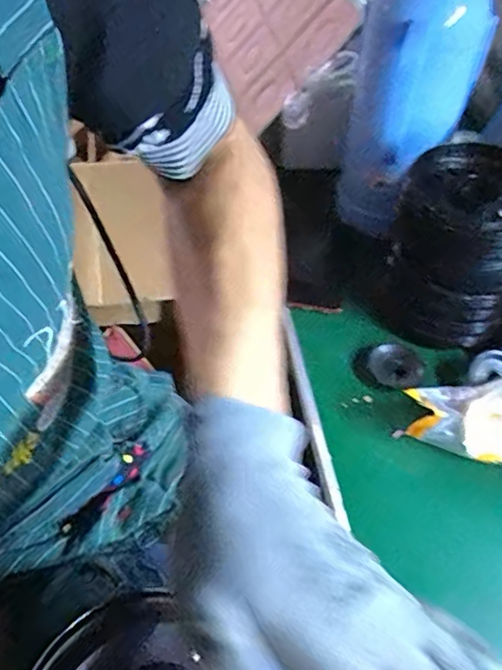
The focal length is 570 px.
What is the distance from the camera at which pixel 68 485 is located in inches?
15.99

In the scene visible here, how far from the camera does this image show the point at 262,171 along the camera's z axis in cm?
36.2

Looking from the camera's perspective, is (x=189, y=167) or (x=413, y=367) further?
(x=413, y=367)

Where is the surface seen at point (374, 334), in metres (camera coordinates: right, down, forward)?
(0.141, -0.001, 0.658)

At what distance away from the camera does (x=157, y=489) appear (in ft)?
1.437

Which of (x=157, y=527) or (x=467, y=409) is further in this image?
(x=467, y=409)

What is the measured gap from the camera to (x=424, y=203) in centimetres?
64.2

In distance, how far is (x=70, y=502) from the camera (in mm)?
408

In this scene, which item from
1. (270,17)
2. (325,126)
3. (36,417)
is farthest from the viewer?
(270,17)

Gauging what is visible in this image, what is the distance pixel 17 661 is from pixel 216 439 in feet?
0.727

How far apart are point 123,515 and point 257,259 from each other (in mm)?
225

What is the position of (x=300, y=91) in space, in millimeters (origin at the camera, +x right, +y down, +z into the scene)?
(65, -315, 733)

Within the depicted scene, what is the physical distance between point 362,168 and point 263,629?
0.619 meters

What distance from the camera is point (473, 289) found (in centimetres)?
60.0

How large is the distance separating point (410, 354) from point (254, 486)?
1.432 feet

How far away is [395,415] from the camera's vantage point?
0.602 m

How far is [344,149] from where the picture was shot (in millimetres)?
741

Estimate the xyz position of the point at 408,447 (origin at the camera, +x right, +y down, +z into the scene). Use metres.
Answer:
(0.160, 0.114, 0.590)

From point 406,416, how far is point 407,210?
241mm

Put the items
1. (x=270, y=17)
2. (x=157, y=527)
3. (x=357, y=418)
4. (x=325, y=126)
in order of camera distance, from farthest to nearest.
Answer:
(x=270, y=17)
(x=325, y=126)
(x=357, y=418)
(x=157, y=527)

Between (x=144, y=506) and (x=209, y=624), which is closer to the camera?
(x=209, y=624)

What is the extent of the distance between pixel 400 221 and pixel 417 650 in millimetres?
535

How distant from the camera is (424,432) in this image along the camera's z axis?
571 mm
